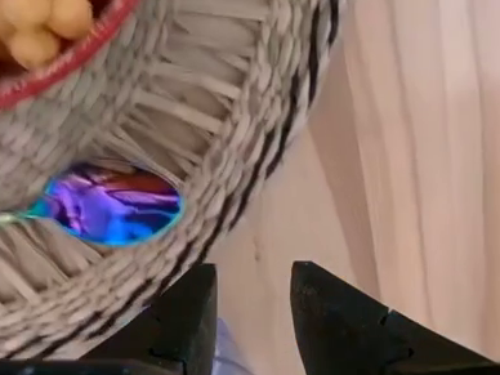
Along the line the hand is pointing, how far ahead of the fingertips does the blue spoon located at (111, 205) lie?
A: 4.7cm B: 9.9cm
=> A
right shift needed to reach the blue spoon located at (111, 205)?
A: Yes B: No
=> B
